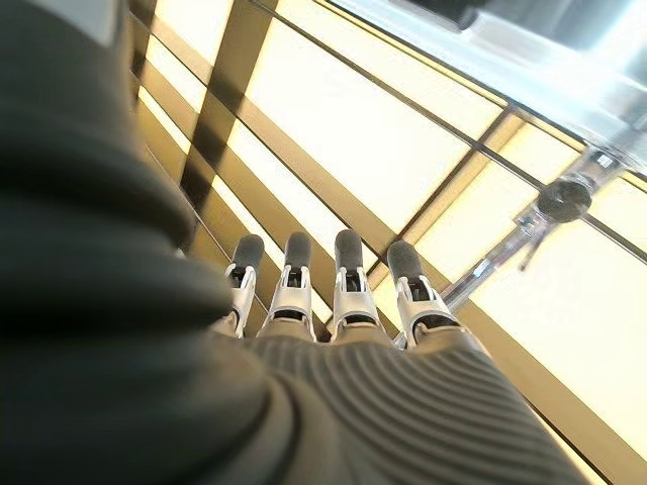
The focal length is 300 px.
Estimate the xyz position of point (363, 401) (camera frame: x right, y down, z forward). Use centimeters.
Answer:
(1.2, 2.9, 5.4)

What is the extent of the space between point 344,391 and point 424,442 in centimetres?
1.5

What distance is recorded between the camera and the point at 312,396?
0.056 m

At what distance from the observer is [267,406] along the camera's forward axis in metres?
0.052

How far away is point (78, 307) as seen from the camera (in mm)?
46

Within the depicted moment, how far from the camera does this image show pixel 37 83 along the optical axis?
0.190ft

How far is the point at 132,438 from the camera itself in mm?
39

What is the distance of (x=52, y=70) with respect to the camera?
0.200 feet

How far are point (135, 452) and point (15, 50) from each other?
77 millimetres

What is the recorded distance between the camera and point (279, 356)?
0.065 meters

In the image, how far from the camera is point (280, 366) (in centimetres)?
6.2

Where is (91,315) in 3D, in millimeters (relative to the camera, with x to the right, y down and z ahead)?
(-32, 12, 47)

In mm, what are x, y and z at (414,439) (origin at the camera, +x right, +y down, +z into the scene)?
(20, 33, 49)

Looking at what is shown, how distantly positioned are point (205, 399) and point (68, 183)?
0.044 metres

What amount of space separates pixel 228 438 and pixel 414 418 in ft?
0.103

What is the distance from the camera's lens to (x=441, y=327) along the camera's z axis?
0.084 meters
